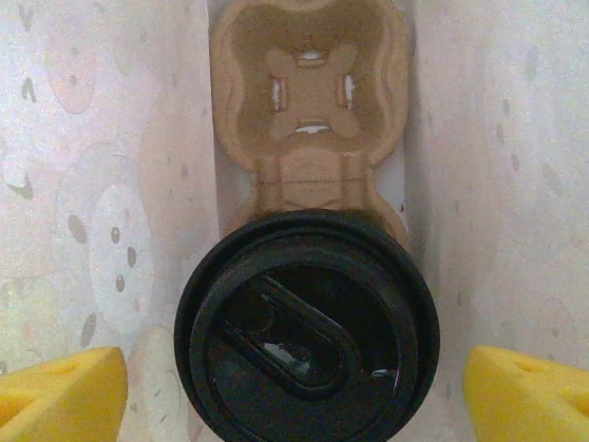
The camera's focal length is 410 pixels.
What depth would a depth sensor at the camera report for the point at (54,403)?
About 2.7 in
What's the straight distance from the point at (396,184) over to the carrier at (310,88)?
About 3.2 in
In terms of distance to the camera, which is greater: the carrier at (310,88) or the point at (197,143)?
The carrier at (310,88)
the camera and the point at (304,296) less than 3.2 in apart?
No
